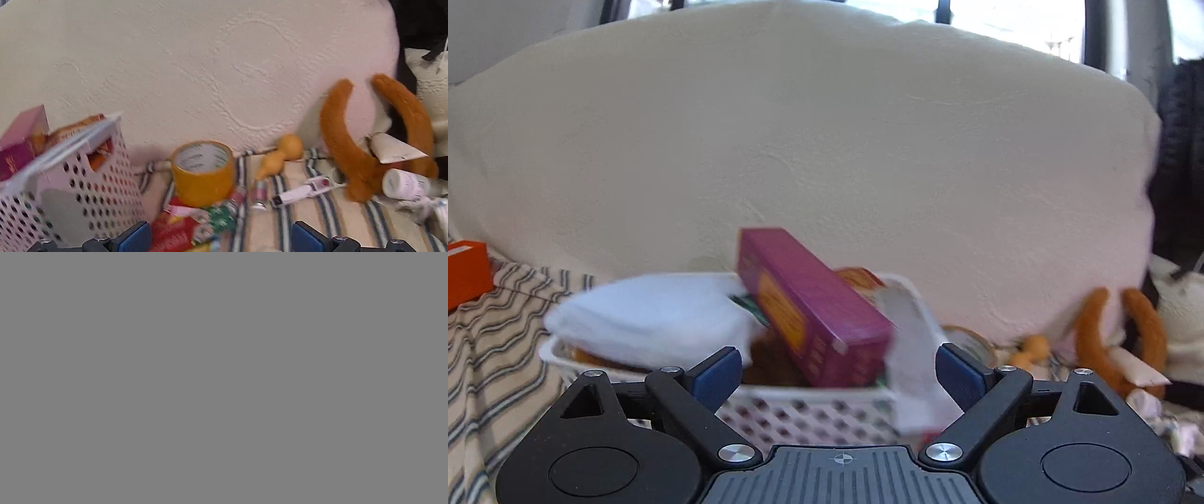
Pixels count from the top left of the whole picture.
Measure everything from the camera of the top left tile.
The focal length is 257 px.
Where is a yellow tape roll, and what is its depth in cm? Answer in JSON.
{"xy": [203, 174], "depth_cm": 32.9}
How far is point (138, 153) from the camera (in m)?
0.45
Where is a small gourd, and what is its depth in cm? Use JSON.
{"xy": [279, 154], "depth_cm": 38.0}
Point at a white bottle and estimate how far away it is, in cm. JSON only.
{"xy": [404, 184], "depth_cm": 23.1}
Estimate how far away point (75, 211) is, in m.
0.21
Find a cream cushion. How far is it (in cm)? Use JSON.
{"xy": [215, 43], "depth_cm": 37.0}
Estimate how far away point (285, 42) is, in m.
0.35
